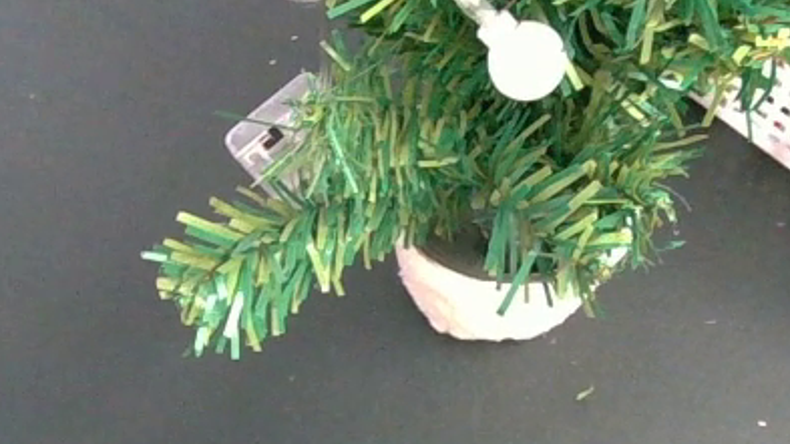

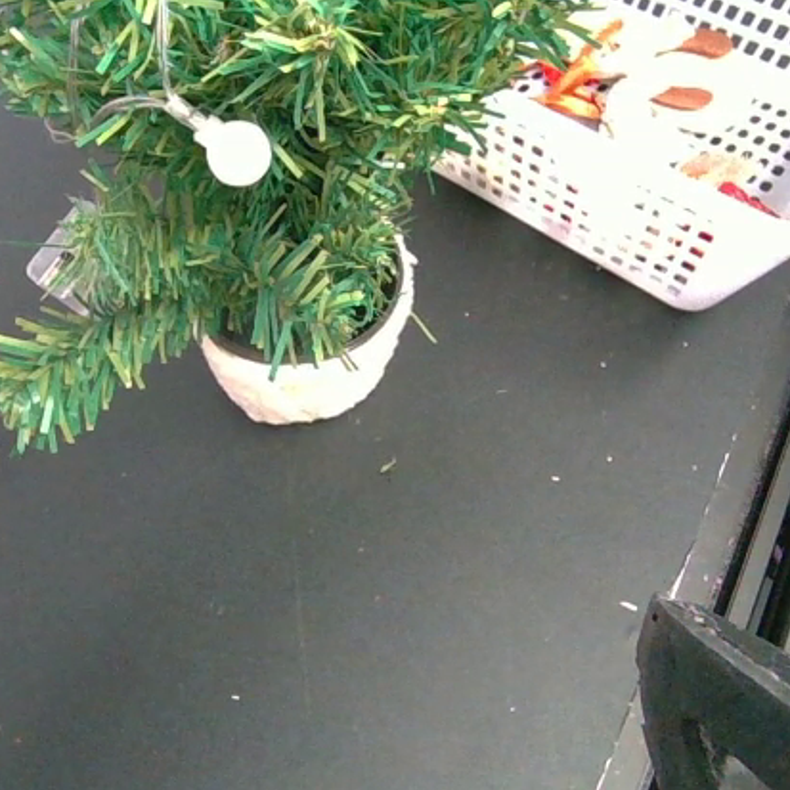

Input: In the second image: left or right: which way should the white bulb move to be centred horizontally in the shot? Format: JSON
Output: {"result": "right"}
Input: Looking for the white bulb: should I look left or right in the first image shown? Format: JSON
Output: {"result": "right"}
